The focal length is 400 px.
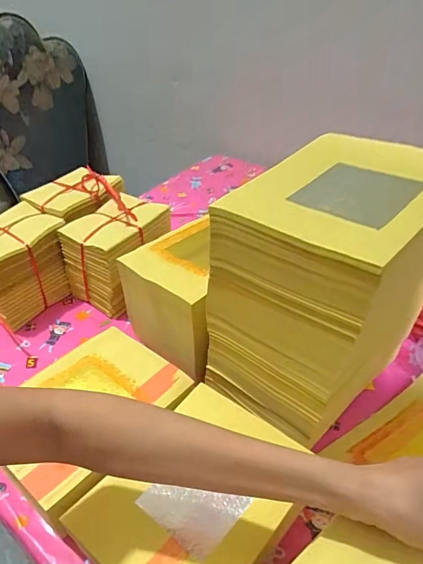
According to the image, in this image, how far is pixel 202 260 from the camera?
571 millimetres

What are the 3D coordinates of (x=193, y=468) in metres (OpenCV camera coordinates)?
(-0.013, 0.138, 0.276)

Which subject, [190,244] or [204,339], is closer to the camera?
[204,339]

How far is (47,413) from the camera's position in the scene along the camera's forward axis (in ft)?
0.882

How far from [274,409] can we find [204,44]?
1048mm

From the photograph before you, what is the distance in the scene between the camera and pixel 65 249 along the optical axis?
67.9 cm

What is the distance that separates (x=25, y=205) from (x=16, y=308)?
8.03 inches

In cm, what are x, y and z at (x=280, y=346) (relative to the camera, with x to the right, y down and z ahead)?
(6.9, 7.0, 42.4)

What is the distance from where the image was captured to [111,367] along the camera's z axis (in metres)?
0.503

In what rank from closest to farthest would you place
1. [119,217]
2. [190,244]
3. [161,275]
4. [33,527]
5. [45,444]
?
[45,444]
[33,527]
[161,275]
[190,244]
[119,217]

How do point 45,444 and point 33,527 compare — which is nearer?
point 45,444

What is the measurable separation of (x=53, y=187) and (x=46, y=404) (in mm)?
586

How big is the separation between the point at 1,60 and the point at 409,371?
1.374m

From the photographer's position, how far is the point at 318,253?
350 mm

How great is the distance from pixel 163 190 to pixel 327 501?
37.23 inches

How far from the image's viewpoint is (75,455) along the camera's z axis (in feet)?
0.925

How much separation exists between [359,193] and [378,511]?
0.910ft

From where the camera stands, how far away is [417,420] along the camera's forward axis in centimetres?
54.3

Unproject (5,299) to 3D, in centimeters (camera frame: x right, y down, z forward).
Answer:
(-34.7, 2.7, 62.8)

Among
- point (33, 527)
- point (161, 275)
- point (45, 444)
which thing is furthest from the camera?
point (161, 275)

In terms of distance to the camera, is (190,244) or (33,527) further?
(190,244)

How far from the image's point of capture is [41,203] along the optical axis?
29.41 inches

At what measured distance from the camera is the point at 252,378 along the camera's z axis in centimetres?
47.6
